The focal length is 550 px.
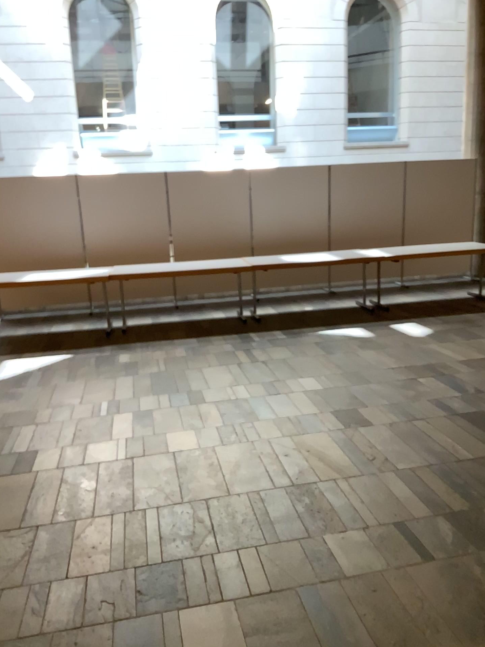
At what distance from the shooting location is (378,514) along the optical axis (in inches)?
105

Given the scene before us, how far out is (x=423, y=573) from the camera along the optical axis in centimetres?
225

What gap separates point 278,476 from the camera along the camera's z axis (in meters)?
3.07

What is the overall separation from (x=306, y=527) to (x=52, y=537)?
1208 mm

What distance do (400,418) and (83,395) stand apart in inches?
98.5

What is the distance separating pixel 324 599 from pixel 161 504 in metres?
1.02

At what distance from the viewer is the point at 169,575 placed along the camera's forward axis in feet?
7.56

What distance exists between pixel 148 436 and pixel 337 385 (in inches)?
63.3

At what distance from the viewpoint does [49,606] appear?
217 cm

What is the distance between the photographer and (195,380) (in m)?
4.74

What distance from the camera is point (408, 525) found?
2575 millimetres

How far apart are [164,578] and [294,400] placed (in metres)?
2.07

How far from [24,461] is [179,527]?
1303mm

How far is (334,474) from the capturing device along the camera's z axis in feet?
10.0

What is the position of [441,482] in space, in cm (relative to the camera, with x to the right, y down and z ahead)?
(107, 85, 293)

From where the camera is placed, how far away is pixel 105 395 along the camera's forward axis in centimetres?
447

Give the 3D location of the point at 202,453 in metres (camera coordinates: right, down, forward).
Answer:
(-0.25, 0.81, 3.38)

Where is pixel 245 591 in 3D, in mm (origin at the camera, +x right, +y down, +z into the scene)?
(13, 1075, 2201)
